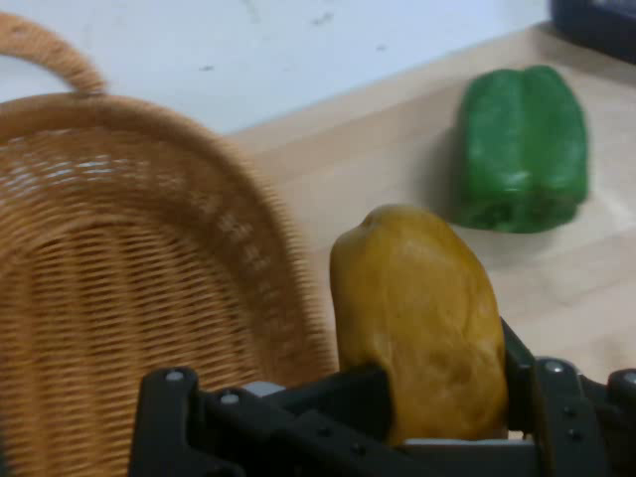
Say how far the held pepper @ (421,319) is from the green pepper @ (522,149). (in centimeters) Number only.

17.8

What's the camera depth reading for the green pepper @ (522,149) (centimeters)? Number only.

29.8

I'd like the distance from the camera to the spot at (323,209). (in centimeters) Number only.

36.5

